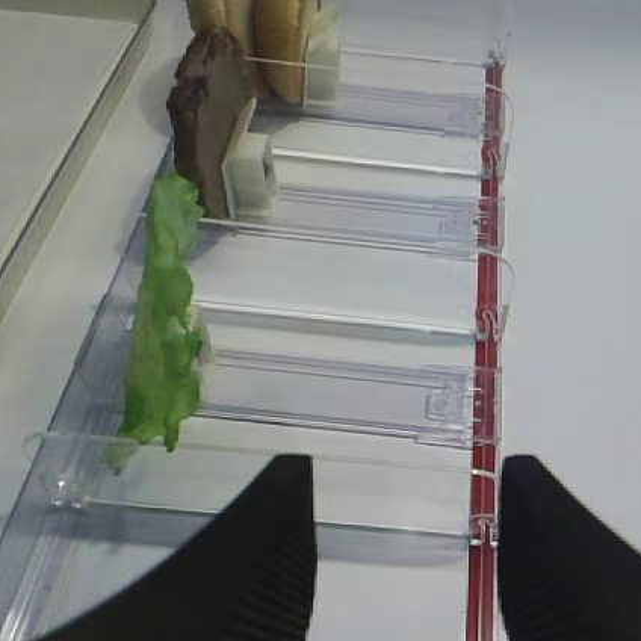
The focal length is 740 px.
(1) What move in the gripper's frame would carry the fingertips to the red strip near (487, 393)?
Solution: 4 centimeters right, 8 centimeters down, 20 centimeters forward
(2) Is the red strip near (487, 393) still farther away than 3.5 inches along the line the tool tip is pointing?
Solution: yes
